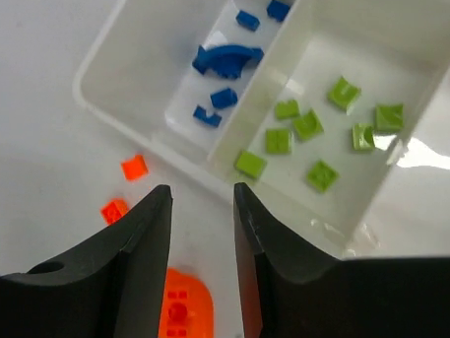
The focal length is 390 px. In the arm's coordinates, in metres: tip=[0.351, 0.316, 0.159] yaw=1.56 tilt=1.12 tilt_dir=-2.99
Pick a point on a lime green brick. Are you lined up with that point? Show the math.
Lime green brick: pixel (249, 164)
Going straight down, the gripper lands at: (268, 208)
Error right in the picture ≈ -0.009 m
Error up in the picture ≈ 0.029 m
Picture right, in the arm's axes = (cos(yaw), sin(yaw)) = (cos(1.56), sin(1.56)) = (0.011, 1.000)
Picture up, in the arm's axes = (-sin(yaw), cos(yaw)) = (-1.000, 0.011)
Move = error right × picture right + error up × picture up = -0.009 × (0.011, 1.000) + 0.029 × (-1.000, 0.011) = (-0.029, -0.009) m
Target = tip + move = (0.351, 0.316) + (-0.029, -0.009) = (0.322, 0.307) m
Distance to move = √((-0.029)² + (-0.009)²) = 0.030 m
Lined up (within 0.02 m)? 0.030 ≥ 0.02, so no
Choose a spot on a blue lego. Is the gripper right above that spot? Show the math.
Blue lego: pixel (224, 99)
Going straight down, the gripper lands at: (268, 208)
Error right in the picture ≈ -0.027 m
Error up in the picture ≈ 0.078 m
Picture right, in the arm's axes = (cos(yaw), sin(yaw)) = (cos(1.56), sin(1.56)) = (0.011, 1.000)
Picture up, in the arm's axes = (-sin(yaw), cos(yaw)) = (-1.000, 0.011)
Move = error right × picture right + error up × picture up = -0.027 × (0.011, 1.000) + 0.078 × (-1.000, 0.011) = (-0.078, -0.026) m
Target = tip + move = (0.351, 0.316) + (-0.078, -0.026) = (0.273, 0.290) m
Distance to move = √((-0.078)² + (-0.026)²) = 0.082 m
Lined up (within 0.02 m)? 0.082 ≥ 0.02, so no
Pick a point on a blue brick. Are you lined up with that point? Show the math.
Blue brick: pixel (245, 20)
Going straight down, the gripper lands at: (268, 208)
Error right in the picture ≈ -0.008 m
Error up in the picture ≈ 0.136 m
Picture right, in the arm's axes = (cos(yaw), sin(yaw)) = (cos(1.56), sin(1.56)) = (0.011, 1.000)
Picture up, in the arm's axes = (-sin(yaw), cos(yaw)) = (-1.000, 0.011)
Move = error right × picture right + error up × picture up = -0.008 × (0.011, 1.000) + 0.136 × (-1.000, 0.011) = (-0.136, -0.007) m
Target = tip + move = (0.351, 0.316) + (-0.136, -0.007) = (0.215, 0.309) m
Distance to move = √((-0.136)² + (-0.007)²) = 0.136 m
Lined up (within 0.02 m)? 0.136 ≥ 0.02, so no
